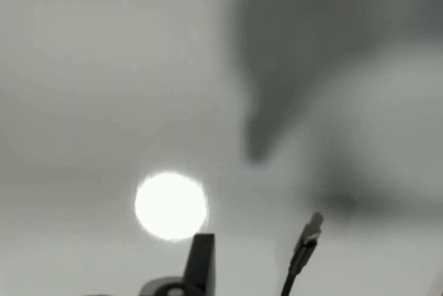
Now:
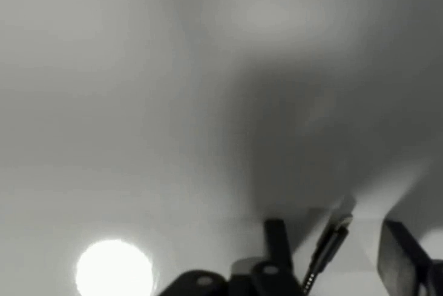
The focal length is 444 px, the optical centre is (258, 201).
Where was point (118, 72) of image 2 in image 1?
[114, 128]
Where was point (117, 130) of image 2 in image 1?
[120, 171]
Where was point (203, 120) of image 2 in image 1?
[186, 159]
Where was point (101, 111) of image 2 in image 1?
[106, 158]
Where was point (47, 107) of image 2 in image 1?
[64, 158]
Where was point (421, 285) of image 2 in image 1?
on the gripper
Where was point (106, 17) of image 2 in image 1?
[98, 88]
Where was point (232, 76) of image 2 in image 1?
[205, 124]
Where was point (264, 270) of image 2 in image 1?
on the gripper
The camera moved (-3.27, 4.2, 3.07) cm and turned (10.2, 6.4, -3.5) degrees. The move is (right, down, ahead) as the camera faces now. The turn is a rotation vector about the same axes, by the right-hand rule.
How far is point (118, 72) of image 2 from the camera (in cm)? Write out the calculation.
In image 1: (114, 128)
Lens distortion: small
With the camera's turn undone = (114, 128) rotated by (-10.2, -6.4, 3.5) degrees = (62, 196)
Shift in y = 196 - 72 = 124 px
Pixels from centre = 196 - 201 = -5 px
Depth = (focal length · move down - pixels from centre · move ahead) / shift = (444 · 4.2 - (-5) · 3.07) / 124 = (1864.8 - (-15.35)) / 124 = 1880.15 / 124 = 15.2 cm
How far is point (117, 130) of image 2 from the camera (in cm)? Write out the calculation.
In image 1: (120, 171)
Lens distortion: small
With the camera's turn undone = (120, 171) rotated by (-10.2, -6.4, 3.5) degrees = (63, 240)
Shift in y = 240 - 130 = 110 px
Pixels from centre = 240 - 201 = 39 px
Depth = (focal length · move down - pixels from centre · move ahead) / shift = (444 · 4.2 - 39 · 3.07) / 110 = (1864.8 - 119.73) / 110 = 1745.07 / 110 = 15.9 cm
